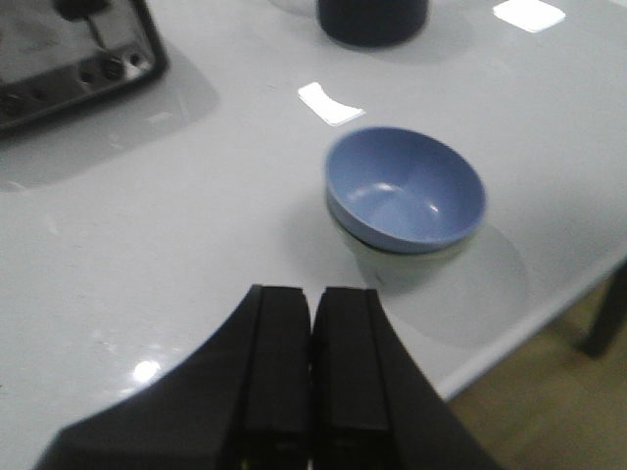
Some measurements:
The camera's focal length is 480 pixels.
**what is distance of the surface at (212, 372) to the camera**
Close to 0.080 m.

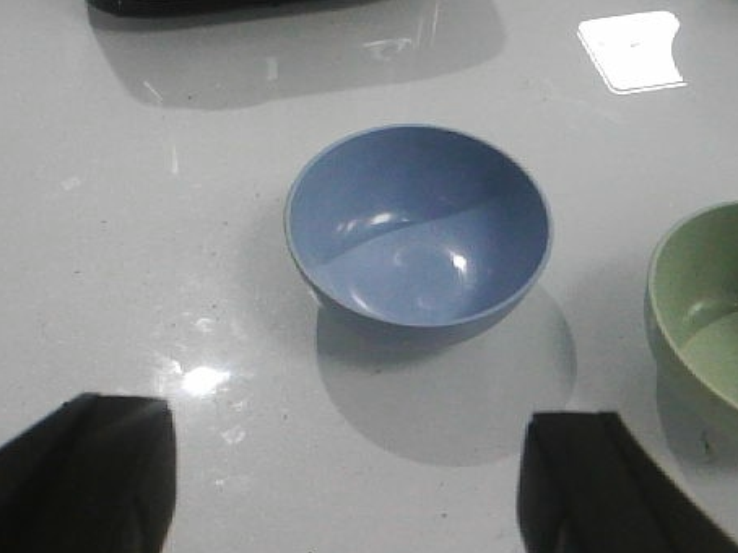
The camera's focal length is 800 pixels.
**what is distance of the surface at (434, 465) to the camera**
Close to 0.378 m.

